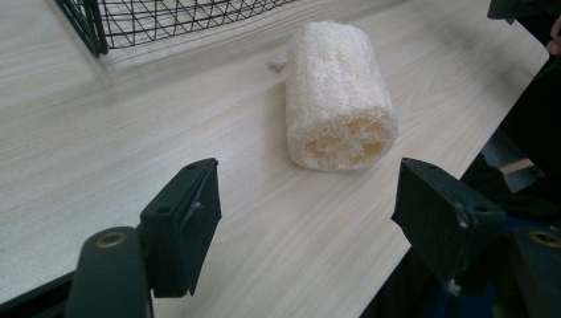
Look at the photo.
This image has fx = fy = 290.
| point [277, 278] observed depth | 15.5 centimeters |
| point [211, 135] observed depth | 17.8 centimeters |
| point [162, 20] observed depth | 20.2 centimeters |
